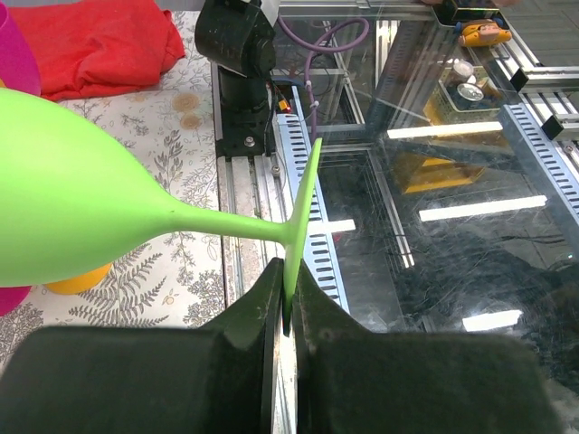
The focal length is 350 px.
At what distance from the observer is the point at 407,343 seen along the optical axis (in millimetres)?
34

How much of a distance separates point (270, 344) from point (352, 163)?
438mm

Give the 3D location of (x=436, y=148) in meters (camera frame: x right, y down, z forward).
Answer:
(0.212, -0.107, 0.512)

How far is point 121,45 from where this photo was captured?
51.4cm

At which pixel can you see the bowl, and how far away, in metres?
[63,212], 0.116 metres

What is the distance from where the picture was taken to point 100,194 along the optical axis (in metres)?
0.121

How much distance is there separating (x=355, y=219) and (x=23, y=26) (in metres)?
0.572

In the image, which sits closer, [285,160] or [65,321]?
[65,321]

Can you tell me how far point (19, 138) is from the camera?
10.9 centimetres

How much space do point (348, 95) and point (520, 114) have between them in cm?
28.4

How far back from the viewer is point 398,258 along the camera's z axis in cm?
41.7

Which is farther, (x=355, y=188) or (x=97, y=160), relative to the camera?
(x=355, y=188)

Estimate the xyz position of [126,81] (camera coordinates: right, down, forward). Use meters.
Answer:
(-0.239, -0.203, 0.505)

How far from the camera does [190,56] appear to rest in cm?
56.9

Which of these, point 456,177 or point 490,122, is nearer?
point 456,177

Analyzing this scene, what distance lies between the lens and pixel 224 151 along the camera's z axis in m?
0.465

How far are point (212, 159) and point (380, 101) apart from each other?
281mm

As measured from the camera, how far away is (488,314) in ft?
1.287
